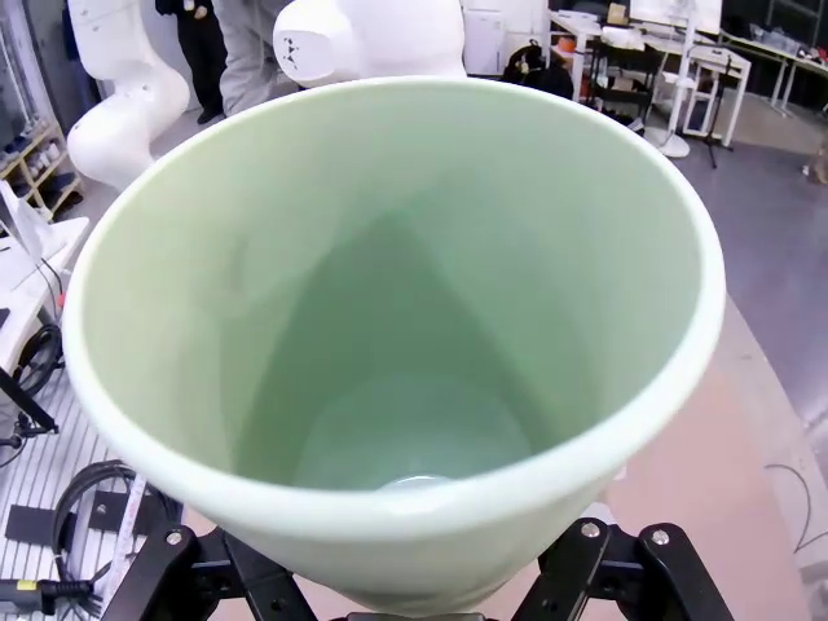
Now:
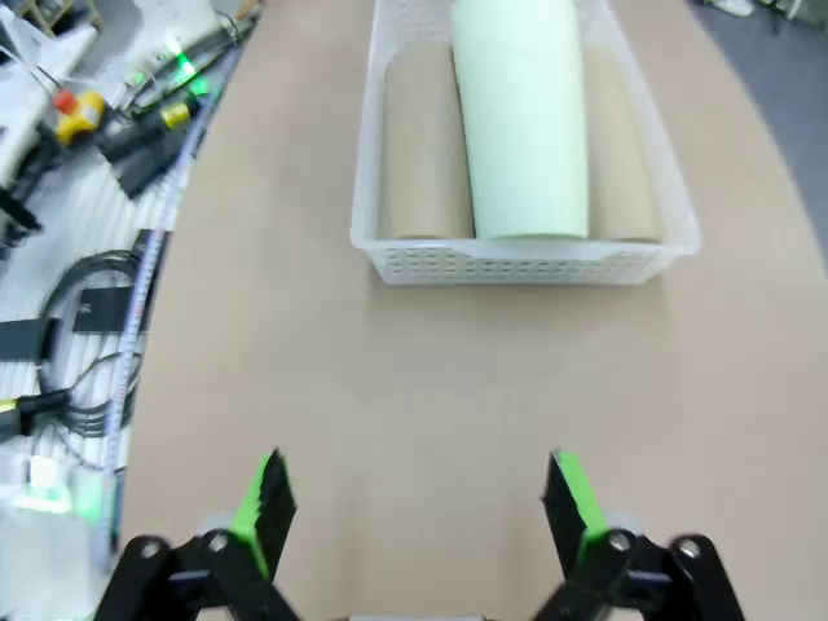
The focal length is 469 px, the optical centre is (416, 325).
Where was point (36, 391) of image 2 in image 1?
[55, 576]
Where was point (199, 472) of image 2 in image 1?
out of view
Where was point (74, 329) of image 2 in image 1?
[89, 525]
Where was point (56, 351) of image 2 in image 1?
[73, 542]
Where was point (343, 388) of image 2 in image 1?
[351, 603]
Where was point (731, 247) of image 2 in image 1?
[664, 445]
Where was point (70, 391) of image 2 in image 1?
[92, 582]
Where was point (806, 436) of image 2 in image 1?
[743, 584]
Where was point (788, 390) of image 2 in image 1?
[722, 552]
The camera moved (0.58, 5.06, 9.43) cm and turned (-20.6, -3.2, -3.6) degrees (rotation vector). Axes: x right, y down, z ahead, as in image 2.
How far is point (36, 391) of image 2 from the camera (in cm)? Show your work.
In image 1: (55, 576)
Lens distortion: too large to triangulate
Estimated depth ≈ 45.8 cm
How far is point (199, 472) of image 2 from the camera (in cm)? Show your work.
In image 1: out of view, so can't triangulate
Estimated depth ≈ 29.2 cm
